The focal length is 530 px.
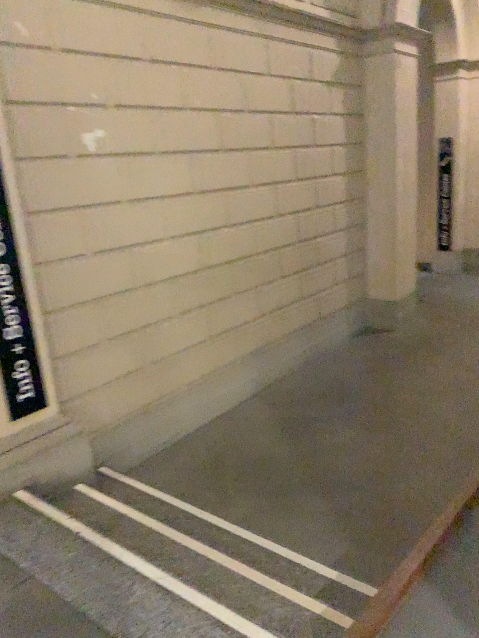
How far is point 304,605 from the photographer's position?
2010 mm

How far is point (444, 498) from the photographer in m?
2.99

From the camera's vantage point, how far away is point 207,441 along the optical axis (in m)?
3.83

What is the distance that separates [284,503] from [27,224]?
212 centimetres

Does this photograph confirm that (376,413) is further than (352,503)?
Yes

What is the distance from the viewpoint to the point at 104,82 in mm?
3168

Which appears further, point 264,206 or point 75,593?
point 264,206

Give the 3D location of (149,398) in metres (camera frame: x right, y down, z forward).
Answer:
(-0.63, 0.62, 3.79)

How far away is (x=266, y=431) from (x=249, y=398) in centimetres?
57

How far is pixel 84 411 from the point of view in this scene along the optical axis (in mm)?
3330

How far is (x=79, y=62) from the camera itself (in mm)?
3027

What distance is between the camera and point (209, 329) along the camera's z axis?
4.22m

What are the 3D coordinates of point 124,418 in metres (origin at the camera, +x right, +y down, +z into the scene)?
(-0.78, 0.73, 3.62)

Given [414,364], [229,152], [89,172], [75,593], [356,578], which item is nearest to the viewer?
[75,593]

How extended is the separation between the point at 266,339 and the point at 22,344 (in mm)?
2505

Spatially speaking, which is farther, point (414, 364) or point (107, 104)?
point (414, 364)

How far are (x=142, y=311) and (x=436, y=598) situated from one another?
2.44 m

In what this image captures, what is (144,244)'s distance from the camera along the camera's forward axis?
3566mm

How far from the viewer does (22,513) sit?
98.1 inches

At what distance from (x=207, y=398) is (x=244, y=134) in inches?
85.2

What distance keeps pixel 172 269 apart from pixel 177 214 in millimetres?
391

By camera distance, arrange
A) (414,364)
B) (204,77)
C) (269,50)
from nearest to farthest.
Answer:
1. (204,77)
2. (269,50)
3. (414,364)

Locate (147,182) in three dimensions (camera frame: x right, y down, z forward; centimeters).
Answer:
(-61, -86, 352)
